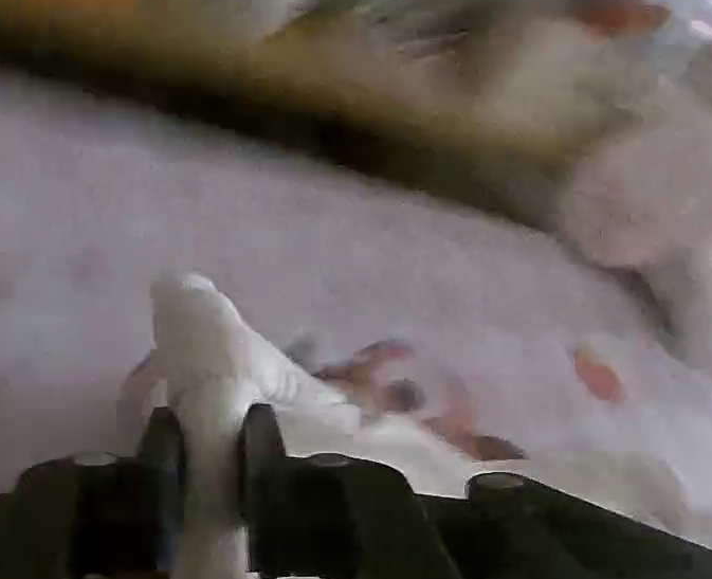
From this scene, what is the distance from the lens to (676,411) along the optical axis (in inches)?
16.79

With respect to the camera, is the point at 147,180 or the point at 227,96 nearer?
the point at 147,180

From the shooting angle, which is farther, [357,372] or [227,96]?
[227,96]

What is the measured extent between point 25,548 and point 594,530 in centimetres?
6.1

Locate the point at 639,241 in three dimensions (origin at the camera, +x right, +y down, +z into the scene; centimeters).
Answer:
(18.0, -2.7, 47.8)

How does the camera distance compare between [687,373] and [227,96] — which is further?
[687,373]

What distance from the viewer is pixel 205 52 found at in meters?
0.328

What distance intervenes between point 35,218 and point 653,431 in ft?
1.038

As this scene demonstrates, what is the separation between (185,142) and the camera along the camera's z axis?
0.313 meters

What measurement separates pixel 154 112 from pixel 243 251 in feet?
0.254

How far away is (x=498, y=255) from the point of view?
41.5 cm

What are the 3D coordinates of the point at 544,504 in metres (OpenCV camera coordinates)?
(0.023, 0.026, 0.092)

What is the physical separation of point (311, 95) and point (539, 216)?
0.626ft

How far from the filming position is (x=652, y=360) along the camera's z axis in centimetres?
44.8

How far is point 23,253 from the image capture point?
0.728ft

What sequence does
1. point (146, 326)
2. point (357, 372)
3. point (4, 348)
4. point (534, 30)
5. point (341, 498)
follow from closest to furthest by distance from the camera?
point (341, 498) → point (4, 348) → point (146, 326) → point (357, 372) → point (534, 30)

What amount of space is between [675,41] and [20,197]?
17.66 inches

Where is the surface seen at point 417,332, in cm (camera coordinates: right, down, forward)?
(2.5, 1.8, 32.0)

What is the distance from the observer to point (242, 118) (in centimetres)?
35.8

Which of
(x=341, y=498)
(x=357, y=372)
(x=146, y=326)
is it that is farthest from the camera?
(x=357, y=372)

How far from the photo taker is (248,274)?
28.0cm

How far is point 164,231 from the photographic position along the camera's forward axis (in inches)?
10.59

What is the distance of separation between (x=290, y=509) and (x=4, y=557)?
0.041 m
